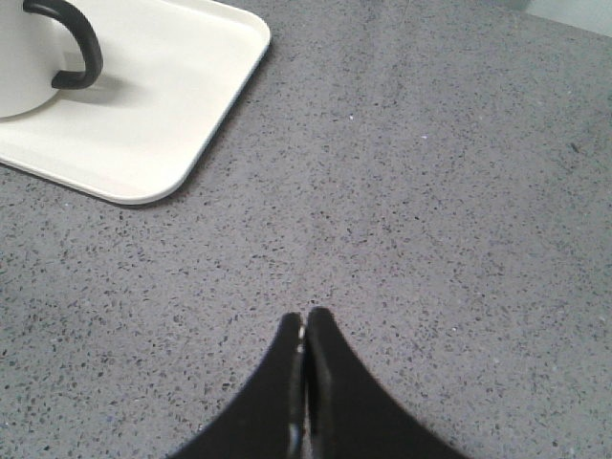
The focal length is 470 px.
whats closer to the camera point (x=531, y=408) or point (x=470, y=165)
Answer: point (x=531, y=408)
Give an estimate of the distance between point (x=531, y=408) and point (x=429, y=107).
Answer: 0.234 m
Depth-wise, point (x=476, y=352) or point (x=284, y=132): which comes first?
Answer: point (x=476, y=352)
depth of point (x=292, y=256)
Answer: 0.290 m
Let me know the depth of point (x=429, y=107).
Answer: 0.386 m
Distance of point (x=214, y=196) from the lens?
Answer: 0.309 m
